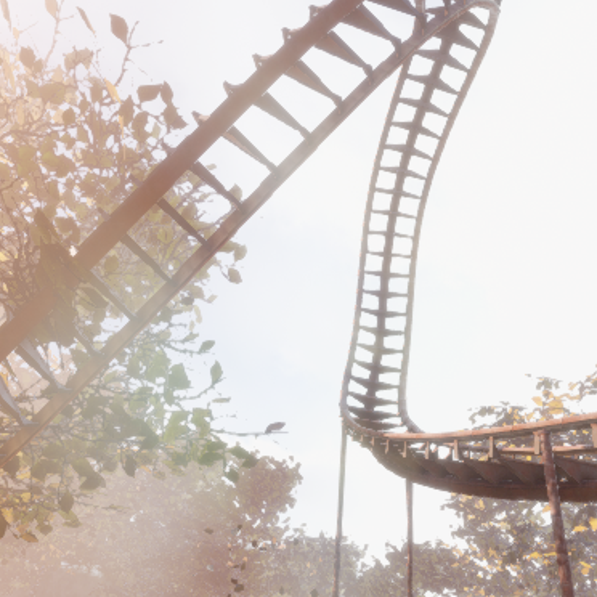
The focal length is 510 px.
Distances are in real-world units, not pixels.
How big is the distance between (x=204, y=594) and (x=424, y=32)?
61694 mm

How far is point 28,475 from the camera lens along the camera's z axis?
18622 mm

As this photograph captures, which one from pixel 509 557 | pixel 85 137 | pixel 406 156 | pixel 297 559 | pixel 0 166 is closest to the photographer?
pixel 0 166

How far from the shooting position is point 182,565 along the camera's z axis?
189 ft

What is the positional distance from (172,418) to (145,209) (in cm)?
764

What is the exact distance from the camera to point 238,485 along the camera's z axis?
207 feet

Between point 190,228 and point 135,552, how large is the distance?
69359mm

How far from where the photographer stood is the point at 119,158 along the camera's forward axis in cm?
1517

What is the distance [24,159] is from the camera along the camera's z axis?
412 inches

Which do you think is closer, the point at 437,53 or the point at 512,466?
the point at 512,466

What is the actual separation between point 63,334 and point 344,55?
7.41m

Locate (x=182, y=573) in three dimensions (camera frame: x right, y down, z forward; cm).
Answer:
(-1409, 3361, 5986)

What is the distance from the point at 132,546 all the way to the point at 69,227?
71960 millimetres

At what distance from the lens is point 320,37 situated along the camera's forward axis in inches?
398

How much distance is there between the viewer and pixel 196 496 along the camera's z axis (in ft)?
213

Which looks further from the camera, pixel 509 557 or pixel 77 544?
pixel 77 544

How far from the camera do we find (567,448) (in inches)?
370

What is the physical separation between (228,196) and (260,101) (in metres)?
1.95

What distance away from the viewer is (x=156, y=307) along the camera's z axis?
9510 millimetres

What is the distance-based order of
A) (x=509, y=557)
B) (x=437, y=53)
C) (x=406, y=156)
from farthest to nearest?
(x=509, y=557) → (x=406, y=156) → (x=437, y=53)

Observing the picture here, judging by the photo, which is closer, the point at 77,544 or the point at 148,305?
the point at 148,305

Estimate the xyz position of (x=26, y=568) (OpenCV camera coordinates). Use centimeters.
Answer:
(-4101, 4116, 7598)

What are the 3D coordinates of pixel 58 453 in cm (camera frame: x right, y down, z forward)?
(-544, 359, 1171)
